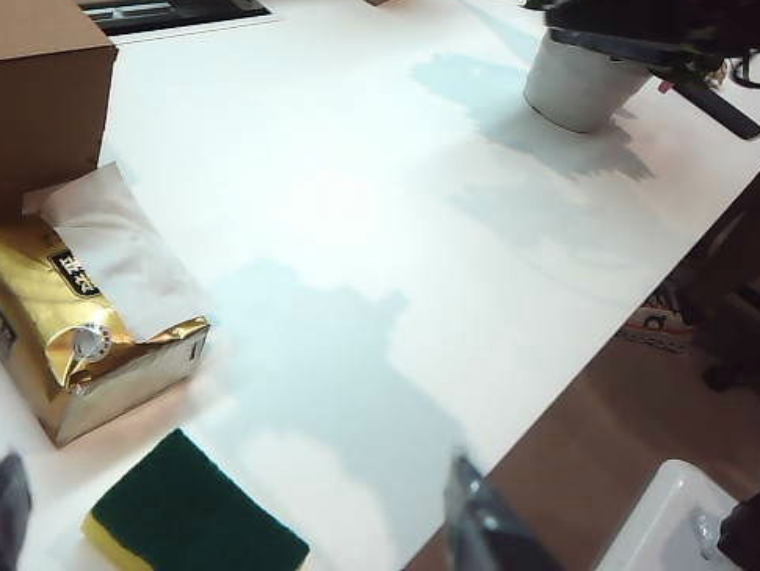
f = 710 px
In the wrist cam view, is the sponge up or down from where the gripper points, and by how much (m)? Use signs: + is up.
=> -0.254
